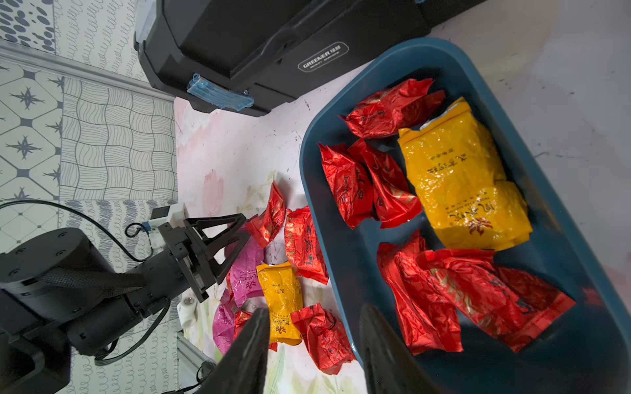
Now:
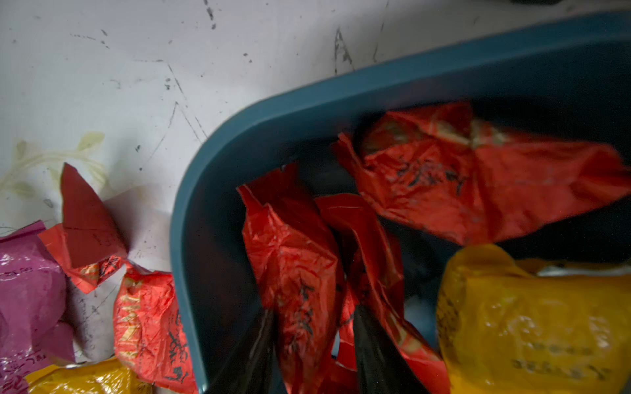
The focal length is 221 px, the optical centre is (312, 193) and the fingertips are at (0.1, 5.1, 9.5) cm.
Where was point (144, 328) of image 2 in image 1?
[295, 240]
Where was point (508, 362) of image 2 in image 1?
[426, 171]
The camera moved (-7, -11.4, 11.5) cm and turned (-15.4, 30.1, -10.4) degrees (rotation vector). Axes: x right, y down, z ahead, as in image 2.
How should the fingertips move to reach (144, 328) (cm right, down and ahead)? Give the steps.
In image 1: (295, 240)
Lens distortion: small
Corrected for the turn = (295, 240) rotated by (15.4, -30.1, 10.4) degrees = (157, 165)
Parallax in y = 165 - 328 = -163 px
Pixels from centre = 165 - 193 = -28 px
Depth = (focal length * move down - pixels from centre * move ahead) / parallax = (221 * (-11.4) - (-28) * 11.5) / (-163) = (-2519.4 - (-322)) / (-163) = -2197.4 / (-163) = 13.5 cm
Right of the camera: about -10.3 cm
Down from the camera: about 7.7 cm
From the fingertips = (right, down, depth) - fingertips = (-10.3, 7.7, 13.5) - (0.1, 5.1, 9.5) = (-10.4, 2.6, 4.0) cm
Between the fingers? no
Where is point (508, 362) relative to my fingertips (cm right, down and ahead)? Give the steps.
In image 1: (426, 171)
Lens distortion: small
Corrected for the turn = (426, 171) rotated by (15.4, -30.1, 10.4) degrees = (311, 123)
Parallax in y = 123 - 362 = -239 px
Pixels from centre = 123 - 193 = -70 px
Depth = (focal length * move down - pixels from centre * move ahead) / parallax = (221 * (-11.4) - (-70) * 11.5) / (-239) = (-2519.4 - (-805)) / (-239) = -1714.4 / (-239) = 7.2 cm
Right of the camera: about 6.4 cm
Down from the camera: about 5.2 cm
From the fingertips = (right, down, depth) - fingertips = (6.4, 5.2, 7.2) - (0.1, 5.1, 9.5) = (6.3, 0.1, -2.3) cm
Between the fingers? no
